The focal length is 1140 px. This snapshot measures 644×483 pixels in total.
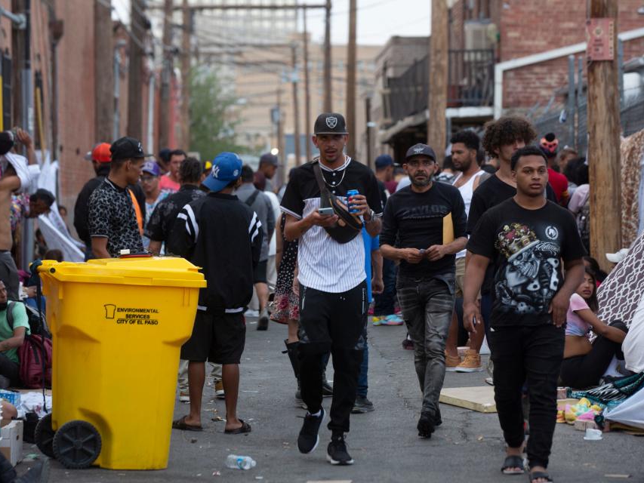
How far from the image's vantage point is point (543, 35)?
1058 inches

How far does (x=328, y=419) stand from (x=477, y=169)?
3.05 m

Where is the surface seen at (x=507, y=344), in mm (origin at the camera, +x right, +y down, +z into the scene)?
(1017, 564, 6239)

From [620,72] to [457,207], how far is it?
6.42 metres

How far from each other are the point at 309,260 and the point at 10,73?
12940 mm

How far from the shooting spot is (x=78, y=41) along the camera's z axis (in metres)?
26.1

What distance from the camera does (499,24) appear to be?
2688 cm

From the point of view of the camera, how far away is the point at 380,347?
1235 centimetres

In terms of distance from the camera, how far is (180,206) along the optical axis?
9423 millimetres

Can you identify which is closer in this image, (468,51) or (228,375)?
(228,375)

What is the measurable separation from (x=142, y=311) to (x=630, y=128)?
9.09m

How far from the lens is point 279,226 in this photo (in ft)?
32.4

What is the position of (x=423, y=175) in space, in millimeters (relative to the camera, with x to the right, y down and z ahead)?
(716, -468, 8073)

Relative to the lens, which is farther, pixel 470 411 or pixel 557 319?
pixel 470 411

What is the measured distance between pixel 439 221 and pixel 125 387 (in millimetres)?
2727

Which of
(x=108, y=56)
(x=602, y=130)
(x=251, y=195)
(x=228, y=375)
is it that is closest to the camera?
(x=228, y=375)

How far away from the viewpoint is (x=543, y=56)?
84.3 ft

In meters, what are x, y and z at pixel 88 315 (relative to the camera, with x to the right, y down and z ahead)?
(-1.32, 0.42, 6.44)

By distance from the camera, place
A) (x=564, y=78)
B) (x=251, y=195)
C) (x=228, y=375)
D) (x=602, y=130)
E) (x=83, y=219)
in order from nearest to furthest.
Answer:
(x=228, y=375) < (x=83, y=219) < (x=602, y=130) < (x=251, y=195) < (x=564, y=78)

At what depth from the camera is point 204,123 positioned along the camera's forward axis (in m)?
59.7

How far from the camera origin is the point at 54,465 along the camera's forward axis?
666 cm

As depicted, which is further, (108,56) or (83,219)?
(108,56)

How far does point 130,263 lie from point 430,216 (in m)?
2.41
